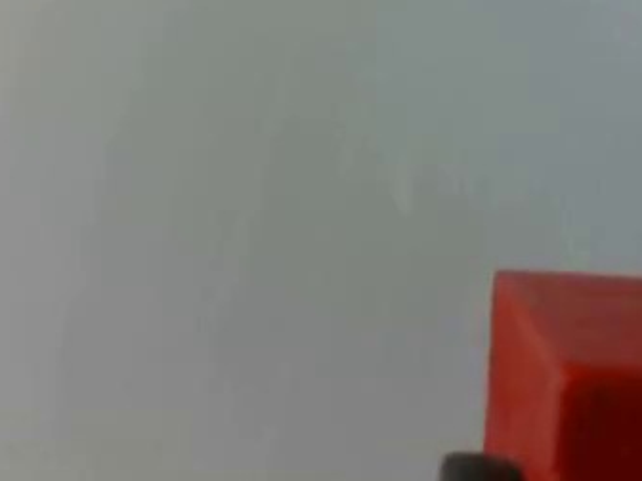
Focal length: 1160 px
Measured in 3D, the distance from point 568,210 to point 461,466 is 21.7 cm.
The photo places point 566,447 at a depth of 9.6 cm.
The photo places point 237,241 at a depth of 32.2 cm.
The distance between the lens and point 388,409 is 31.4 cm.
